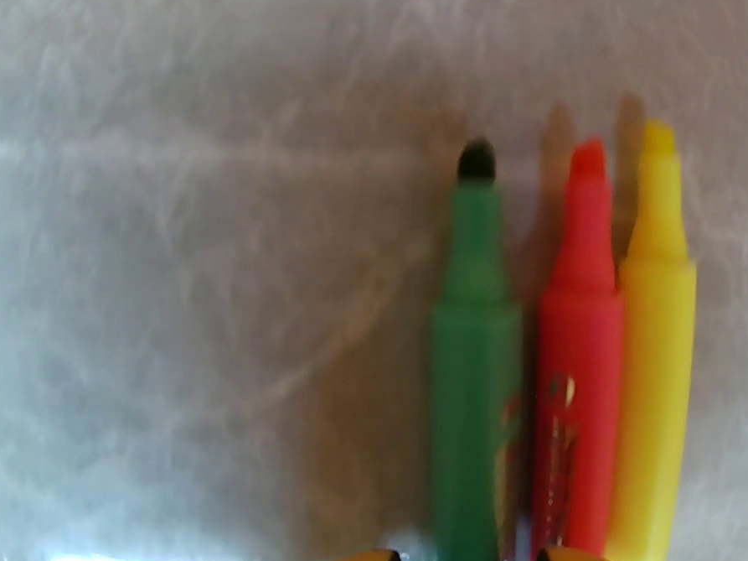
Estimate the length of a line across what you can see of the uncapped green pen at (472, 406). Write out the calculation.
Real size ~ 1.2 cm
Opposite edges: (430, 406), (507, 406)
Size in the image = 507 - 430 = 77 px
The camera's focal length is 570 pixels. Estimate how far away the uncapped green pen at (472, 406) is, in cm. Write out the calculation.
Depth = focal length * real size / size in the image = 570 * 1.2 / 77 = 8.9 cm
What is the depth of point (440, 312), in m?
0.089
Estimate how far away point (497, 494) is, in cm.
8.8
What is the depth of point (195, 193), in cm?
8.4
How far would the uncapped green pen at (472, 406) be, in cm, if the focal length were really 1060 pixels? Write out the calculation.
Depth = focal length * real size / size in the image = 1060 * 1.2 / 77 = 16.5 cm
